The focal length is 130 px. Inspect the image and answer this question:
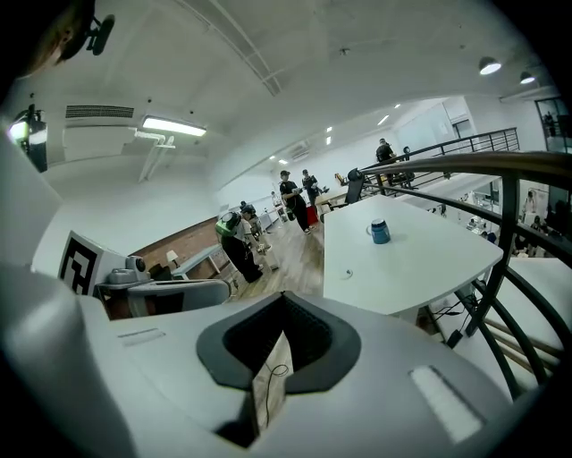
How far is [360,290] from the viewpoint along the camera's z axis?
35.1cm

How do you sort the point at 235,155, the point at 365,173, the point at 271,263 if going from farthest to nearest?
1. the point at 235,155
2. the point at 271,263
3. the point at 365,173

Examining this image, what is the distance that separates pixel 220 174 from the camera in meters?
3.470

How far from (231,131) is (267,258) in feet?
10.755

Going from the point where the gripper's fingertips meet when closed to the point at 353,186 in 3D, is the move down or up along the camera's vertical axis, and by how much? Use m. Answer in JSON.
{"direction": "up", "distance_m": 0.654}

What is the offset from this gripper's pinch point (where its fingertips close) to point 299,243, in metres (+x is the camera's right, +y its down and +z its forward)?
(0.342, 0.354, 2.894)

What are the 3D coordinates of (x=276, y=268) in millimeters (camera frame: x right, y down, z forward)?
(-149, 774, 2352)

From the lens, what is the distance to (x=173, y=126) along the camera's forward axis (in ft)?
4.762

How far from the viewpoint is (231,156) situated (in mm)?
3200

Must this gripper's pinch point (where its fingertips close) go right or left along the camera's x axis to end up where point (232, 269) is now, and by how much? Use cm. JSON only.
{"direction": "left", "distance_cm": 128.8}

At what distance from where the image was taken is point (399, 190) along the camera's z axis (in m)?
0.921

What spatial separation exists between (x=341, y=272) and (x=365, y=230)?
1.103 feet

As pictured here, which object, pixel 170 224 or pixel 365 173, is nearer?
pixel 365 173

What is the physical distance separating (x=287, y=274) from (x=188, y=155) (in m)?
3.810

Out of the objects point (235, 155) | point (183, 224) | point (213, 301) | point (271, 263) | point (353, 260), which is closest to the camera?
point (213, 301)

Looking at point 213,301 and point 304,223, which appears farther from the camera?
point 304,223

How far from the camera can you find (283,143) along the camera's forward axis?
2793 millimetres

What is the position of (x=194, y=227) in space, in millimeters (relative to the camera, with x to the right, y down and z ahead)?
(-2264, 51, 3013)

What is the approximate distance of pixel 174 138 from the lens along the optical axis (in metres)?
2.056

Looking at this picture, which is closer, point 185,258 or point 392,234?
point 392,234

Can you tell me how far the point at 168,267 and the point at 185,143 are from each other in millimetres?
2656

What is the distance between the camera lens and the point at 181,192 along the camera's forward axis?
2830 mm

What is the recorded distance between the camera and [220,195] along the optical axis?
4006 millimetres

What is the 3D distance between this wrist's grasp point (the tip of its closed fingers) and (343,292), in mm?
362

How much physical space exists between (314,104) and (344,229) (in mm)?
3049

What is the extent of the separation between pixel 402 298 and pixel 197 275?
354.8 centimetres

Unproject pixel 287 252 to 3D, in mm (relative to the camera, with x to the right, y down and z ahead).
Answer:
(51, 576, 2832)
